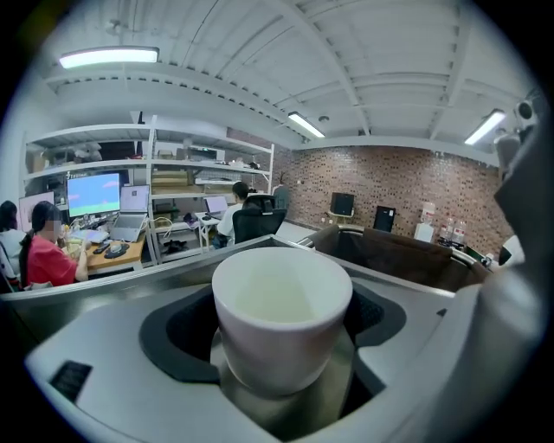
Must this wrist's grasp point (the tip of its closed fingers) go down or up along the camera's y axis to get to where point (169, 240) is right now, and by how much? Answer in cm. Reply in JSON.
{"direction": "down", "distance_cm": 33.1}

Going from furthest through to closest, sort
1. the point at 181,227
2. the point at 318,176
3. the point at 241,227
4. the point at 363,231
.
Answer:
the point at 318,176
the point at 181,227
the point at 241,227
the point at 363,231

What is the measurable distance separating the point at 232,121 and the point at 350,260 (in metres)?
3.059

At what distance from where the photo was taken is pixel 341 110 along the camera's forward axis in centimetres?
201.2

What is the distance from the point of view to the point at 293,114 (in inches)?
74.26

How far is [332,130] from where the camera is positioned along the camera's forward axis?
2.994m

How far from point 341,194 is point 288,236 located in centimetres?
162.1

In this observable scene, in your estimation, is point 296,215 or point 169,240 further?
point 296,215

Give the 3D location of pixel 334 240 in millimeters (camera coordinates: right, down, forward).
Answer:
(159, 64, 350)

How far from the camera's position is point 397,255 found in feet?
0.973

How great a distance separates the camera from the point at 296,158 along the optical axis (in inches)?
158.95

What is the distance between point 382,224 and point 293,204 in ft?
8.820

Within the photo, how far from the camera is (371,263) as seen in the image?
1.142 feet

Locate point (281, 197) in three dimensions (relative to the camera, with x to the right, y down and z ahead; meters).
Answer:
(0.113, -0.690, 4.291)

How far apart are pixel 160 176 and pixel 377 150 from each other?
4.092m

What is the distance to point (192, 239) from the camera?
81.63 inches

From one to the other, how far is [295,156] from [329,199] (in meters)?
1.838

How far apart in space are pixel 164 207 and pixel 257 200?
1459 mm

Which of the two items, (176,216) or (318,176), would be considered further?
(318,176)

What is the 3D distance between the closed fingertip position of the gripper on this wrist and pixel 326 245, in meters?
0.227

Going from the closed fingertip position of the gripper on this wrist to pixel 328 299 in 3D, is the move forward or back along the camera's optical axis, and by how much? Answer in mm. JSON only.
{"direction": "back", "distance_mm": 48}

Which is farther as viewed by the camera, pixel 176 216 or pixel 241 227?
pixel 176 216

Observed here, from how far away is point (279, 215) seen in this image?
115.3 cm

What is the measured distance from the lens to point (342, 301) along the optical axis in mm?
61

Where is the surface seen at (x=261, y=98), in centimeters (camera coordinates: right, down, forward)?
(-31.3, -229.0, 195.1)

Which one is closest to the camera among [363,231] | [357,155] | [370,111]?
[363,231]

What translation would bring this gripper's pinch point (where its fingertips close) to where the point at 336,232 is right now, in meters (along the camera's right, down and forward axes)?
(0.157, -0.014, 0.243)
